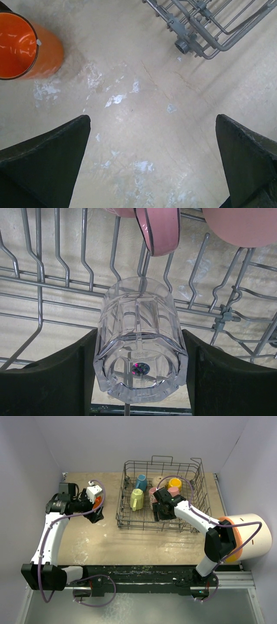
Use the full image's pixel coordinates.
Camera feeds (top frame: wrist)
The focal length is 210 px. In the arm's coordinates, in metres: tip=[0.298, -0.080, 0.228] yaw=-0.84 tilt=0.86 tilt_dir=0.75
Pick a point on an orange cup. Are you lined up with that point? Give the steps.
Orange cup: at (17, 47)
Going straight down, the gripper lands at: (159, 102)
Error right in the image ≈ -0.232 m
Error up in the image ≈ 0.087 m
Image right, in the arm's axes = (cos(yaw), sin(yaw)) = (cos(-0.84), sin(-0.84)) = (0.667, -0.745)
Image up, in the arm's axes = (-sin(yaw), cos(yaw)) = (0.745, 0.667)
Move = error right * image right + error up * image up = -0.232 * (0.667, -0.745) + 0.087 * (0.745, 0.667) = (-0.090, 0.231) m
New position = tip + move = (0.298, -0.080) + (-0.090, 0.231) = (0.208, 0.151) m
Distance to move = sqrt((-0.090)^2 + 0.231^2) = 0.248 m
Lined up (within 0.02 m)? 0.248 >= 0.02, so no
